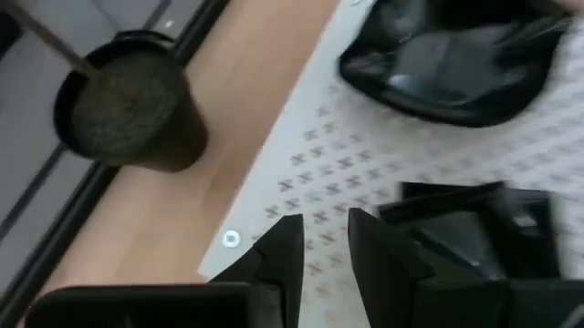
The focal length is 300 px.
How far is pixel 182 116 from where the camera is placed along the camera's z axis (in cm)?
25.2

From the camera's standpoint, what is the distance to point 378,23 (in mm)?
151

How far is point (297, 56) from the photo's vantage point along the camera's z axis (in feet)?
1.166

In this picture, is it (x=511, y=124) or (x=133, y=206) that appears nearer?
(x=511, y=124)

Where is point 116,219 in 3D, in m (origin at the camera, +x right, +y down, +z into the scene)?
(-0.195, 0.057, 0.321)

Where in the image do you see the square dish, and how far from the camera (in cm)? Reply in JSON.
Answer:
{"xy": [474, 227], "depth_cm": 12.8}

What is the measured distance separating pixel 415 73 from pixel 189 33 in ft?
1.054

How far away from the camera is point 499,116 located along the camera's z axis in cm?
12.9

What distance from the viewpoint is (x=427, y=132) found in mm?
157

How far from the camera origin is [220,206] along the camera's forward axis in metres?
0.308

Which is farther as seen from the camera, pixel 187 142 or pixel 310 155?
pixel 187 142

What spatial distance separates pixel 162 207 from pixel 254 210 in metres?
0.202

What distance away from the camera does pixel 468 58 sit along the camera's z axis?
15.1cm

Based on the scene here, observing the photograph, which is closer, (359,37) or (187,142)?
(359,37)

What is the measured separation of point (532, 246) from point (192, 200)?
0.283 m

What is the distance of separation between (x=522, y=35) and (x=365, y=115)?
0.085 m

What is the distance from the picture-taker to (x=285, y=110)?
174mm

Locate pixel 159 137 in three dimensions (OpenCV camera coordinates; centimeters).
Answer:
(-10.9, -2.4, 23.8)
